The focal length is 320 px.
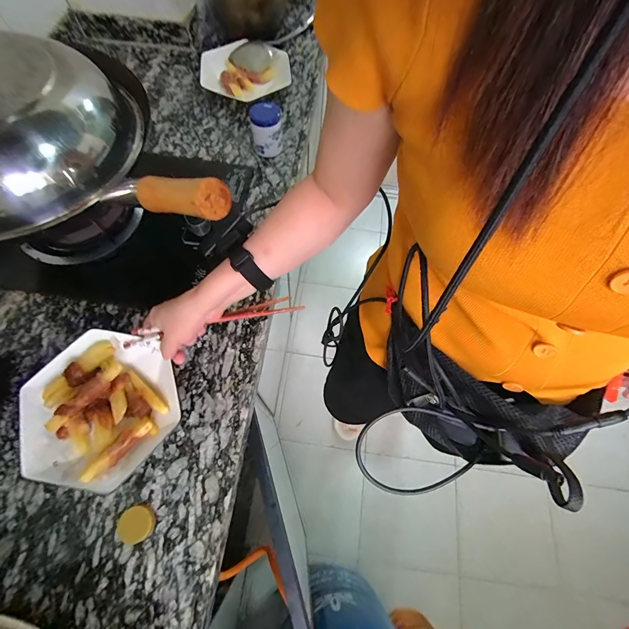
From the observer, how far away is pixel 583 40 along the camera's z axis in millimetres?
129

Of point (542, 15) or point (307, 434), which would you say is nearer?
point (542, 15)

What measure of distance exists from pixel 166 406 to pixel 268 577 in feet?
2.993

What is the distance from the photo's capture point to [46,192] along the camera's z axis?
1.283 ft

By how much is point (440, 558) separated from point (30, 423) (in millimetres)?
1274

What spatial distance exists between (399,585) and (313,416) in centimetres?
59.1

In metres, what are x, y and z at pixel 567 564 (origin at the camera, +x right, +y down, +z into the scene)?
(0.870, 0.858, 1.112)

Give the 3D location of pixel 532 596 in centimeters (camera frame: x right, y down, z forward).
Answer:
(71.9, 93.0, 106.6)

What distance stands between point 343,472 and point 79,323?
0.998m

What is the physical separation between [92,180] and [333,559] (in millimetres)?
1186

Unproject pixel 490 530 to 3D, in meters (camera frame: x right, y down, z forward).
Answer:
(0.638, 0.783, 1.171)

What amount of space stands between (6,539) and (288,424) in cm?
87.0

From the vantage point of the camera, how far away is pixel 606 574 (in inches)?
42.79

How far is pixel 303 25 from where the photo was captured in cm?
81.5

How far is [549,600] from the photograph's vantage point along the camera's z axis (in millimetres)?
1058

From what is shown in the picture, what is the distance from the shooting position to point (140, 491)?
0.414 metres

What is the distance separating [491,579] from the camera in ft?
3.578

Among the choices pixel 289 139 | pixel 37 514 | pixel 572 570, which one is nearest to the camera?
pixel 37 514

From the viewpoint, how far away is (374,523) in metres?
1.131

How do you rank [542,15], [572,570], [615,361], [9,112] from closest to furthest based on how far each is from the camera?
1. [542,15]
2. [615,361]
3. [9,112]
4. [572,570]

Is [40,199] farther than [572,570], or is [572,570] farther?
[572,570]

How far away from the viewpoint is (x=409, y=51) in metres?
0.162

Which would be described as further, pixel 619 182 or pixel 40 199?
pixel 40 199
